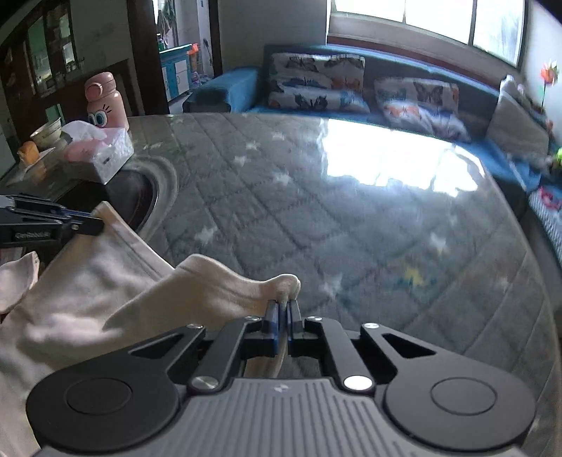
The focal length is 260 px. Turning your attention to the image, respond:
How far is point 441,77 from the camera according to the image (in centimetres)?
122.6

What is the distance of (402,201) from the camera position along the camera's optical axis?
0.928ft

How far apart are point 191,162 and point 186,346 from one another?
0.33 m

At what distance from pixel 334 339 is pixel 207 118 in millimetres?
507

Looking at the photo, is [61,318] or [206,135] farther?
[206,135]

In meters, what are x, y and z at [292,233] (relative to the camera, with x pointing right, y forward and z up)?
(0.011, 0.249, 0.010)

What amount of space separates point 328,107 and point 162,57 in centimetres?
217.3

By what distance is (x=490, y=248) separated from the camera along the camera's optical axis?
0.753ft

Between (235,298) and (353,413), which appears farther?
(235,298)

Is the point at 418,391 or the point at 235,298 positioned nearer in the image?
the point at 418,391

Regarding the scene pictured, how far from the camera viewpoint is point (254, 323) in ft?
0.32

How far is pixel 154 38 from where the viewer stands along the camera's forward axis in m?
1.64

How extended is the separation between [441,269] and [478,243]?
79 mm

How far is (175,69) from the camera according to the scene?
2.43m

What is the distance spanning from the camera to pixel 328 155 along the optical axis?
0.35 m

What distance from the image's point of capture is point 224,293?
0.533 ft

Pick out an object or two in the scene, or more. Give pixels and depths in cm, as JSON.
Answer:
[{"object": "grey star-quilted round table", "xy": [351, 218], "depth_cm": 26.1}, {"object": "tissue box", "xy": [102, 151], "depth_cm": 30.7}, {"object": "pink bottle", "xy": [104, 100], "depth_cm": 37.6}, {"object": "garment", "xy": [116, 295], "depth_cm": 17.9}]

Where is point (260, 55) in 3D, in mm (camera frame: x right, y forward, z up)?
(-139, 1505, 1331)
